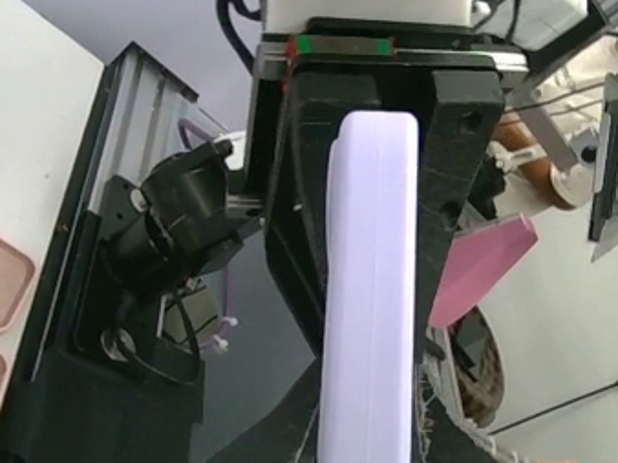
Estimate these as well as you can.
- How far from the surface at (x=617, y=445) is the surface at (x=141, y=387), in cm? Roughly is fine. Tell me briefly.
- It comes to 202 cm.
- Using depth, how far is the surface at (x=534, y=361) from the surface at (x=117, y=385), in cm? Roughly is fine. Tell me briefly.
- 221 cm
- Estimate the distance between the camera and the surface at (x=127, y=10). Report lengths in cm. Roughly is fine. Tell me briefly.
- I'd estimate 80 cm.
- i need the depth for the surface at (x=617, y=445)
Report lengths in cm. Roughly is fine. Tell me briefly.
- 217 cm, roughly.
- Which would the camera see as farther away: the surface at (x=554, y=191) or the surface at (x=286, y=174)? Tell me briefly.
- It's the surface at (x=554, y=191).
- Camera distance of the surface at (x=141, y=387), in cm? Roughly is fine. Tell me briefly.
- Maybe 58 cm.
- camera to the surface at (x=117, y=385) distance pls
Report lengths in cm. Roughly is fine. Tell me briefly.
- About 56 cm from the camera.
